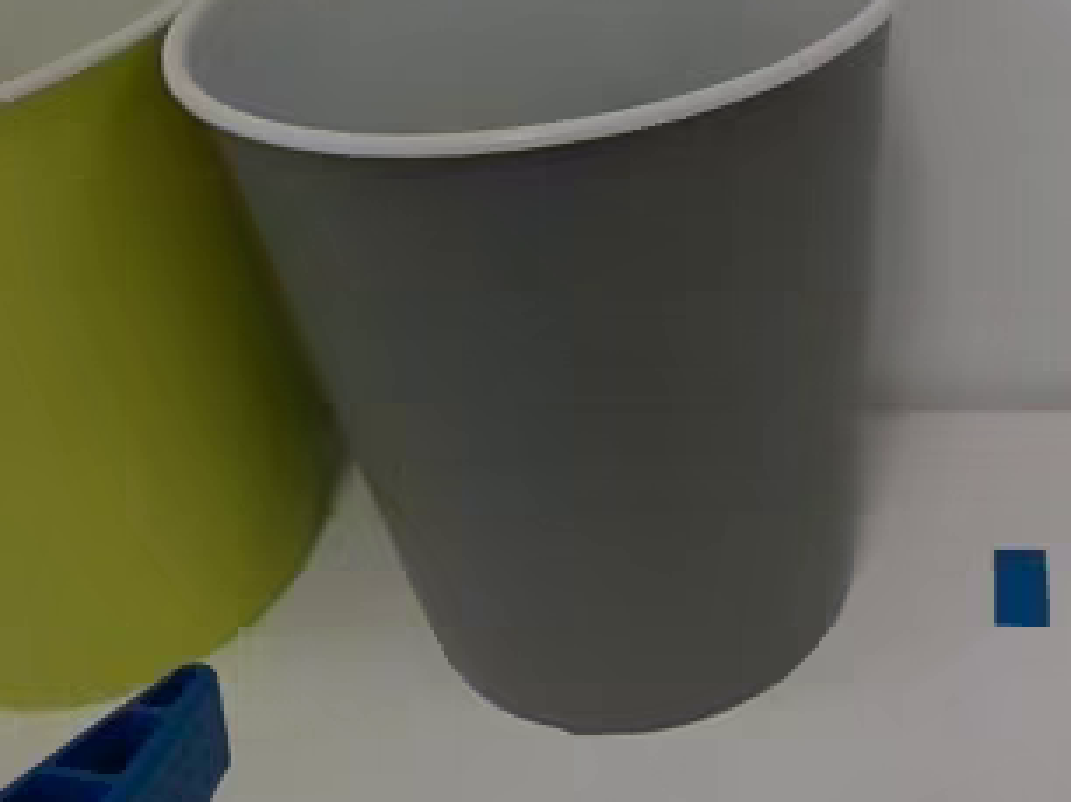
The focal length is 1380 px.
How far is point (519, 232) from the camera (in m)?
0.32
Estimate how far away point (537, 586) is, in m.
0.41
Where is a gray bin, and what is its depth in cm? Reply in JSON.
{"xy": [586, 257], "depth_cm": 33.0}
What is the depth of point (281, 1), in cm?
43.1
